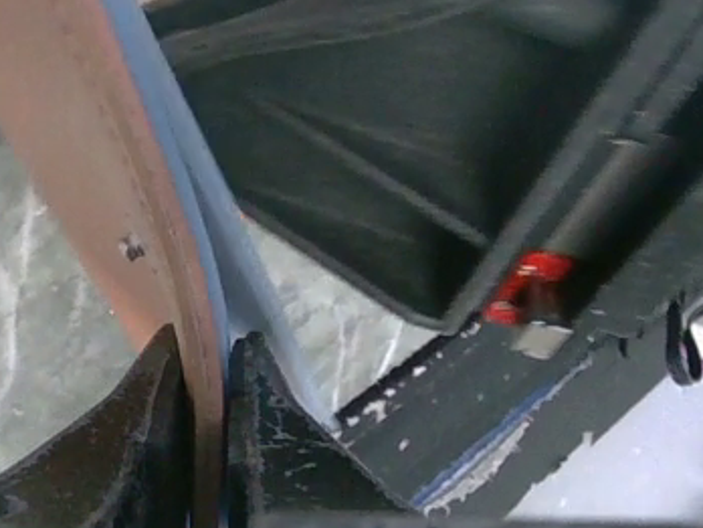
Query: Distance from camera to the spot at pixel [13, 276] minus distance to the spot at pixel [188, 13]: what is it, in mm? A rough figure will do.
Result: From the viewpoint, the spot at pixel [13, 276] is farther than the spot at pixel [188, 13] by approximately 34 mm.
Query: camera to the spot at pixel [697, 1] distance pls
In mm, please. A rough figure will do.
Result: The spot at pixel [697, 1] lies at roughly 107 mm from the camera.
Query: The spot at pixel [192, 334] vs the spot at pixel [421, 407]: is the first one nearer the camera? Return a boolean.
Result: true
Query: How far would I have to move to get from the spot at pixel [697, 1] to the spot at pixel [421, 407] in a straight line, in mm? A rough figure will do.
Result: Straight-line distance, the spot at pixel [697, 1] to the spot at pixel [421, 407]: 232 mm.
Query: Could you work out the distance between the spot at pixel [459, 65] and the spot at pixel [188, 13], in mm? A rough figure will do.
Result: The distance of the spot at pixel [459, 65] from the spot at pixel [188, 13] is about 54 mm.
